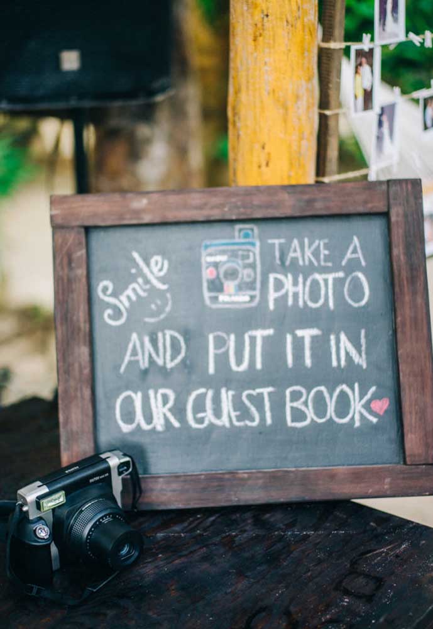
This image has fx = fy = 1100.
Operator: is the black camera nearer to camera compared to the hanging photo at pixel (364, 78)
(yes/no)
Robot: Yes
Operator: What is the direct line distance between the black camera at pixel (74, 520) and point (247, 531) in feet?
Robot: 0.8ft
Operator: Using depth, how far is the hanging photo at pixel (364, 78) from the camera lens at pixel (104, 534) in feet?
Robot: 2.6ft
Operator: I need the actual distance from point (188, 358) to point (342, 248), not the on-screen one. (Unit: feet)
Robot: 0.8ft
Operator: How far is the camera lens at pixel (104, 534) from me, looking through this camera in feet?
Robot: 4.4ft
